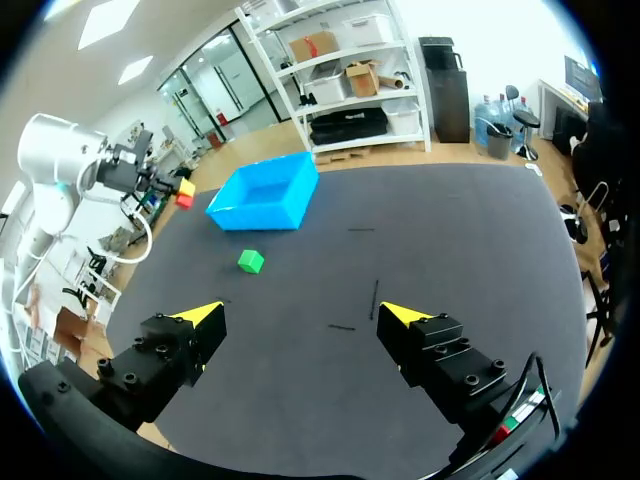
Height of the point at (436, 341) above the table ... 18cm
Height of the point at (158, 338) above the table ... 22cm
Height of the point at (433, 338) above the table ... 18cm
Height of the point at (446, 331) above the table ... 18cm
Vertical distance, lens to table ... 27cm
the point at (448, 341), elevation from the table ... 18cm
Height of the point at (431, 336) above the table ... 18cm
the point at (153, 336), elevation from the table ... 22cm
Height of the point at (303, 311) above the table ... 0cm
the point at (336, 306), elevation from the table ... 0cm
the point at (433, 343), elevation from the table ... 18cm
